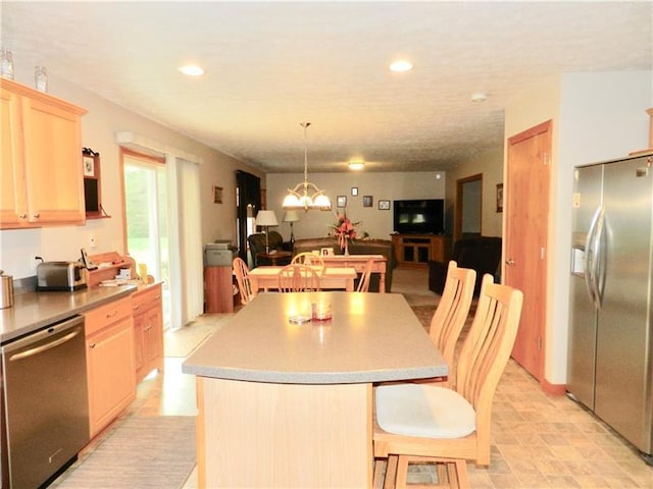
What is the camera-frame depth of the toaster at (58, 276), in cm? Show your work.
Opposite edges: (36, 276), (86, 276)
Physical span across the line of sight ~ 33.1 cm
Apparent span = 86 - 36 = 50 px
Focal length ~ 430 px
Distance from the camera = focal length * physical span / apparent span = 430 * 33.1 / 50 = 284.7 cm
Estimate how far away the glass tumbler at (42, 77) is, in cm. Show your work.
Opposite edges: (41, 66), (41, 91)
Physical span across the line of sight ~ 15.7 cm
Apparent span = 91 - 66 = 25 px
Distance from the camera = focal length * physical span / apparent span = 430 * 15.7 / 25 = 270.0 cm
